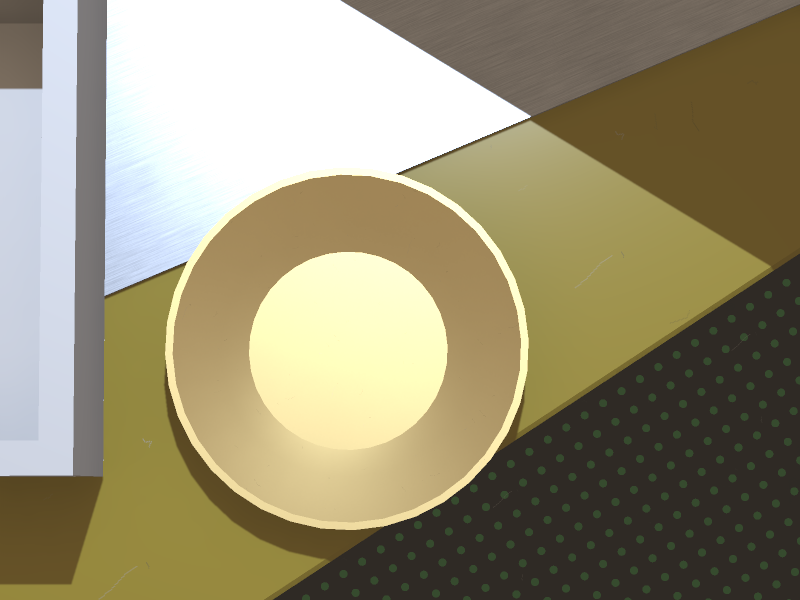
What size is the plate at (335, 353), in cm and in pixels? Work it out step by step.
Real span ≈ 14.4 cm
Endpoints: (185, 429), (508, 267)
Apparent span = √((508 - 185)² + (429 - 267)²) = 361 px
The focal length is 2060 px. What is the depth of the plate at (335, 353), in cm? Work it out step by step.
Depth = focal length × real span / apparent span = 2060 × 14.4 / 361 = 82.2 cm
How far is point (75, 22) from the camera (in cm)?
78.1
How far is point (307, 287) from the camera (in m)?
0.845
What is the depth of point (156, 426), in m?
0.845
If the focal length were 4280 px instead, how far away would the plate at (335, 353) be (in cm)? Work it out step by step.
Depth = focal length × real span / apparent span = 4280 × 14.4 / 361 = 170.7 cm
